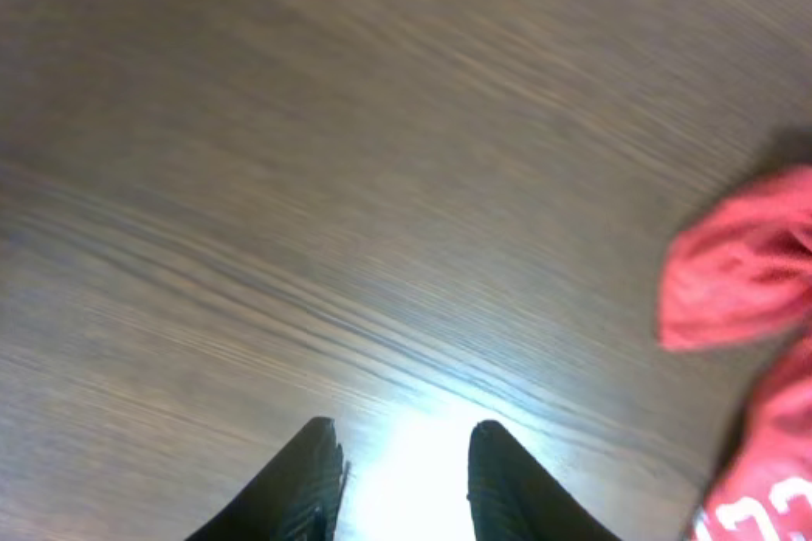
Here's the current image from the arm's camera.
sideways move to the red cloth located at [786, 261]	Right 23.3 cm
approach-axis distance from the jaw tips to the red cloth	20.6 cm
